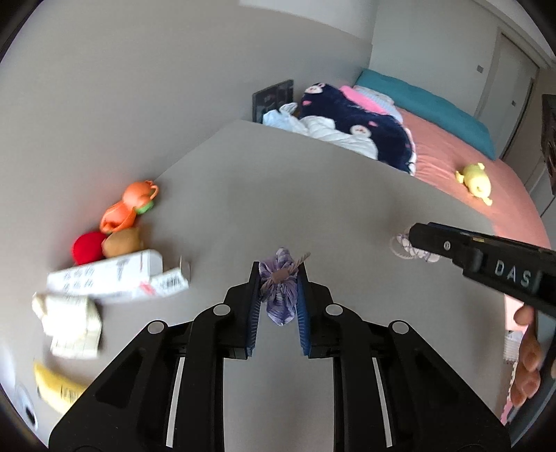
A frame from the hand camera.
> depth from camera for the white printed cardboard box near column 111, row 278
5.0 inches
> Let me know how far beyond the orange plastic toy near column 128, row 208 the grey bench near column 312, row 194 sits along the viewing direction.
2.2 inches
> What is the distance between the camera and the spot at column 211, row 91?
10.1 inches
> How far away from the viewer does the salmon-pink cover near column 443, row 168 sit?
31.9 inches
> Need to know if the spot at column 336, row 231 is further from the camera than the brown potato-shaped toy near column 121, row 241.
Yep
